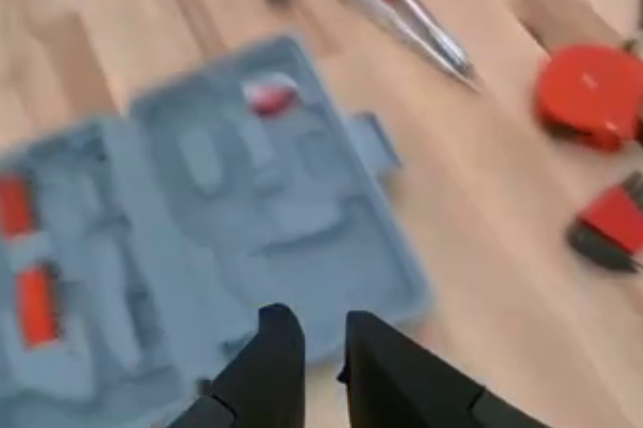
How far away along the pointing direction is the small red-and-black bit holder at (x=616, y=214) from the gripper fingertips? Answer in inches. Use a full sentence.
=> The fingertips would come level with the small red-and-black bit holder at (x=616, y=214) after a forward move of 8.9 inches.
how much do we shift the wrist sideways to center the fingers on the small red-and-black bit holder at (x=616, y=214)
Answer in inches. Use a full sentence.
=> The left/right displacement of the small red-and-black bit holder at (x=616, y=214) relative to the tool tip is 7.0 inches right.
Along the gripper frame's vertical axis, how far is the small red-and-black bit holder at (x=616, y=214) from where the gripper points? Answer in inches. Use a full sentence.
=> The up/down move of the end effector in its own frame that lines it up with the small red-and-black bit holder at (x=616, y=214) is 2.1 inches down.
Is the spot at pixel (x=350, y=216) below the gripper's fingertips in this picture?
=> No.
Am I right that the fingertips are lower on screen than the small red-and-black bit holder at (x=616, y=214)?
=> Yes.
